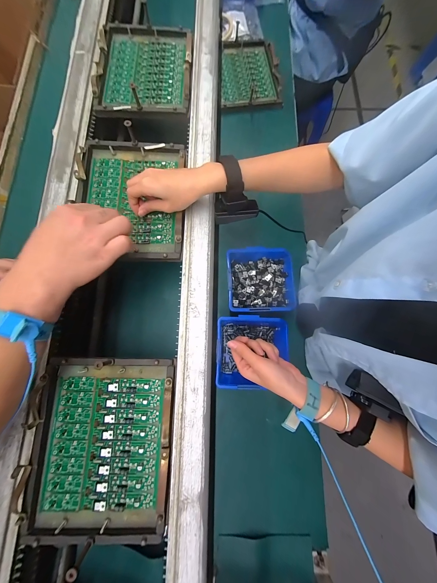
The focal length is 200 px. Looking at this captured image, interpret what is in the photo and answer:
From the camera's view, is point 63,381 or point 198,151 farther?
point 198,151

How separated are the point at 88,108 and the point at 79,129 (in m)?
0.05

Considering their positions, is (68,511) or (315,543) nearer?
(68,511)

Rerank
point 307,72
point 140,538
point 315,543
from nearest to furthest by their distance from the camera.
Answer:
point 140,538, point 315,543, point 307,72

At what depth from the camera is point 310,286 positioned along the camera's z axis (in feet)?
1.28

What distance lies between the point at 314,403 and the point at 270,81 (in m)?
0.77

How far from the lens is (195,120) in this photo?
38.4cm

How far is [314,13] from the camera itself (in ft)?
1.85

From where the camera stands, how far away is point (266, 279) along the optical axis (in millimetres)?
421

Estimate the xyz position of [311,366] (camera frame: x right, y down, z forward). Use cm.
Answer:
(18.5, 14.9, 40.4)

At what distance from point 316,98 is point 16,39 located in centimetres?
116.2

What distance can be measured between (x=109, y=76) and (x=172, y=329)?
0.53m

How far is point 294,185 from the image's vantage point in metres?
0.31

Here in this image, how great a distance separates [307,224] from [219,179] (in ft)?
3.47

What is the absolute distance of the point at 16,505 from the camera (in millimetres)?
247

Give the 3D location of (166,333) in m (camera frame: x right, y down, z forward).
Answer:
(-0.104, 0.084, 0.403)

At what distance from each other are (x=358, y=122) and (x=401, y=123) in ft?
5.45

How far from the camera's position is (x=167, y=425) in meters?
0.28

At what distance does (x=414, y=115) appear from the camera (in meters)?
0.20

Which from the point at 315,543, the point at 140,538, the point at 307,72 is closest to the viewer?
the point at 140,538

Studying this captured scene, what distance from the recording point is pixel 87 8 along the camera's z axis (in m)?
0.42

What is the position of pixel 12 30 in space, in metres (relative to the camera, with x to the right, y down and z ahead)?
(-0.753, -0.954, 0.740)

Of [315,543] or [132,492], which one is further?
[315,543]
